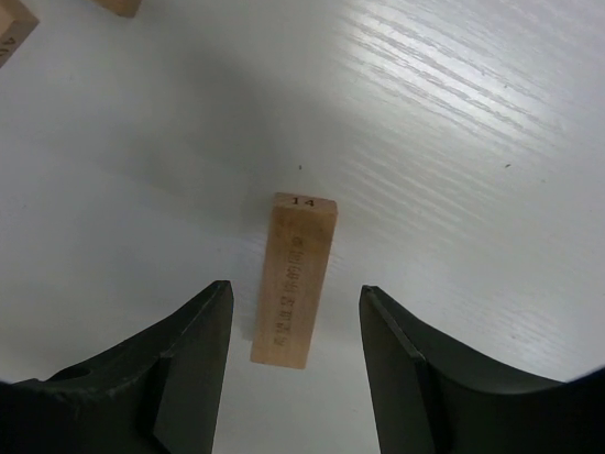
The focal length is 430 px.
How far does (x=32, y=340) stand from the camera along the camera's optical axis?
0.655 ft

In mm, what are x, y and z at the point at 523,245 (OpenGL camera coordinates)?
(90, -8, -176)

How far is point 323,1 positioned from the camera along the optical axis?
14.4 centimetres

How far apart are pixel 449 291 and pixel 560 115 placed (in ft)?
0.263

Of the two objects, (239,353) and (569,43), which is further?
(239,353)

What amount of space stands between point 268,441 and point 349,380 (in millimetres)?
57

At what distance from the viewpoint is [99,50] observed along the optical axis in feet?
0.495

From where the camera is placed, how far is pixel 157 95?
0.157 meters

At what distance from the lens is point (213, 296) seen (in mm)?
126

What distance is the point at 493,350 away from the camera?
0.645 feet

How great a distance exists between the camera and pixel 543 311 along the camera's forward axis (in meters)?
0.188

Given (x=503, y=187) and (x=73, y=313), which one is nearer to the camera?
(x=503, y=187)

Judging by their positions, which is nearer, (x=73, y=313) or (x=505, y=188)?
(x=505, y=188)

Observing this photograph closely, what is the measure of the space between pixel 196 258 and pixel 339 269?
6.0 cm

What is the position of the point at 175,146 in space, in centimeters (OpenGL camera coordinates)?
(-4.8, 3.0, -16.4)

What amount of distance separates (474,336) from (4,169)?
0.687ft

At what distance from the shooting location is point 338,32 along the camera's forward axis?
0.484 ft

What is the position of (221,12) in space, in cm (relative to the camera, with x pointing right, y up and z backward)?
(-2.7, 7.2, -14.6)

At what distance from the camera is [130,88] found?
15.6cm

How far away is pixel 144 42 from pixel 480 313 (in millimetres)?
172

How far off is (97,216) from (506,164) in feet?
0.533
